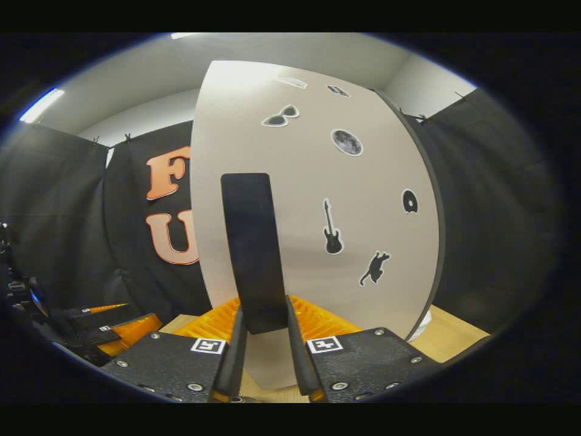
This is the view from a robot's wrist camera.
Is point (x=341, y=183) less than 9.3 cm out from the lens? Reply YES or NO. NO
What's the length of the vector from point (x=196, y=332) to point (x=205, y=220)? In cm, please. around 10.4 cm
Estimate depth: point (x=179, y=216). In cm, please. around 74.9 cm
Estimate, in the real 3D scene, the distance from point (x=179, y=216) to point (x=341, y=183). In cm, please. around 77.3 cm
